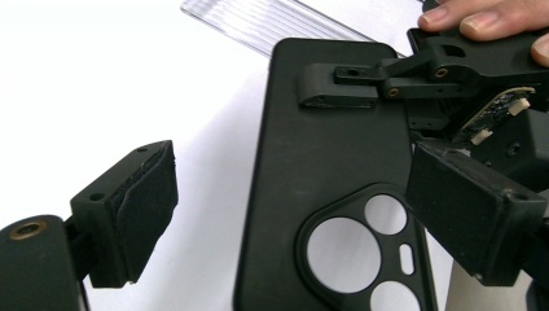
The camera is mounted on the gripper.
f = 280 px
Which sits further from the lens, the point at (x=89, y=14) or the case near (x=324, y=162)?
The point at (x=89, y=14)
What's the distance from my viewpoint to the point at (x=89, y=118)?
233 mm
Which has the larger distance to the camera, the point at (x=320, y=91) or the point at (x=352, y=204)?
The point at (x=320, y=91)
Nearer to camera: the point at (x=446, y=161), or the point at (x=336, y=51)?
The point at (x=446, y=161)
please estimate depth for the point at (x=189, y=288)
192 mm
Length of the straight line joining the case near (x=324, y=162) and the point at (x=352, y=204)?
23 mm
Length of the straight line joining the point at (x=189, y=288) and the point at (x=446, y=161)?
182 mm
